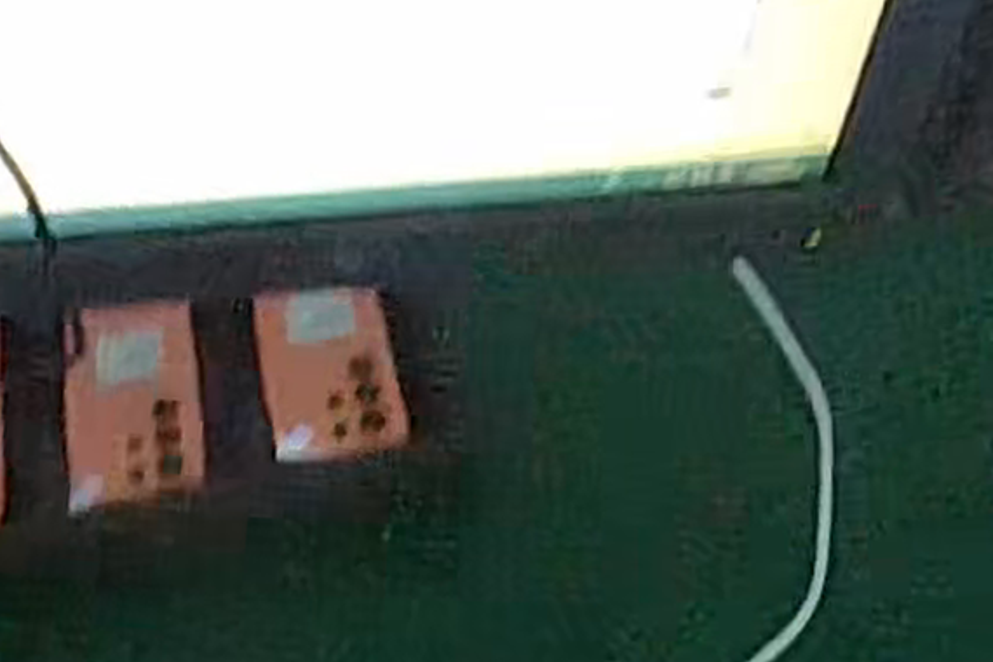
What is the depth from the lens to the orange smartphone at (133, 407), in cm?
78.9
